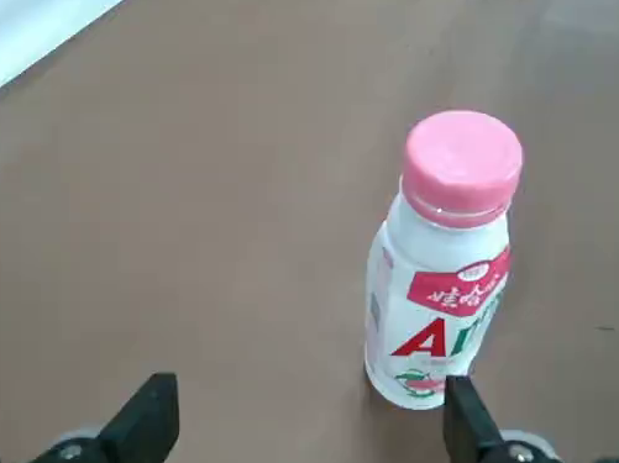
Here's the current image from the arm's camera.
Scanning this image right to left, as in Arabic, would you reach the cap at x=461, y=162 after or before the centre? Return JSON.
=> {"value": "before"}
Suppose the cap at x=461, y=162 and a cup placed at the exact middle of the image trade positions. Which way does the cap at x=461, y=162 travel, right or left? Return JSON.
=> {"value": "left"}
